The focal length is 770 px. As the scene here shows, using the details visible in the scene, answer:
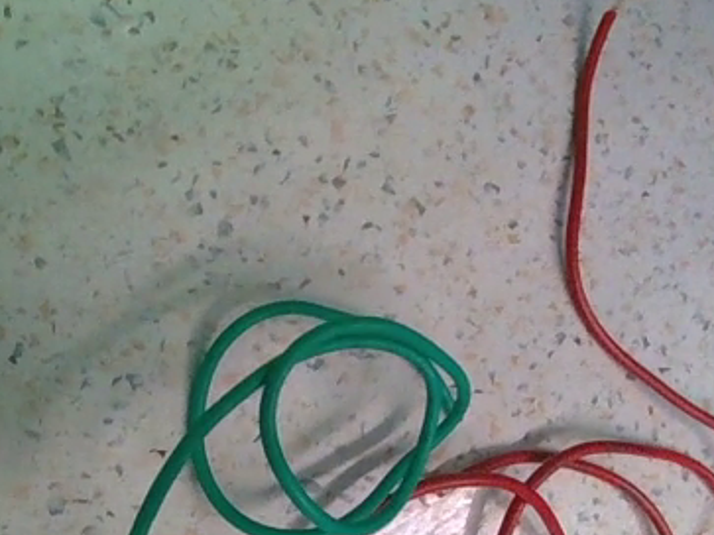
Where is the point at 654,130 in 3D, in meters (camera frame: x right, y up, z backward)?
(0.082, 0.037, -0.220)

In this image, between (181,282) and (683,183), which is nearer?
(181,282)

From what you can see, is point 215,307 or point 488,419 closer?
point 215,307

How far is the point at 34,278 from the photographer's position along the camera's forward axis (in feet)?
0.463

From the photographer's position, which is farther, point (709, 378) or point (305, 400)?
point (709, 378)

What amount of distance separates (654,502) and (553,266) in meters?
0.071

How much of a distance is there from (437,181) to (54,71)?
3.48 inches

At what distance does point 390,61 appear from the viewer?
182 millimetres

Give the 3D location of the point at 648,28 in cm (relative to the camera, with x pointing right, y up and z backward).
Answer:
(8.0, 6.6, -22.3)

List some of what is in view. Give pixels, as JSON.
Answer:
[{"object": "green cable", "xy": [335, 534]}]

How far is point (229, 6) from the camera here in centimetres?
16.5

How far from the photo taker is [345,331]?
0.163 meters

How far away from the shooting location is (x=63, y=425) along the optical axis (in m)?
0.141

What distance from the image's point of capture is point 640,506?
20.7 cm

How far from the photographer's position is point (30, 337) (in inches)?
5.50

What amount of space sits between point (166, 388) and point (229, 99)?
62 millimetres

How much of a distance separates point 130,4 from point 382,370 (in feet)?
0.308

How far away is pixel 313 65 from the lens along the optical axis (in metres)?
0.173
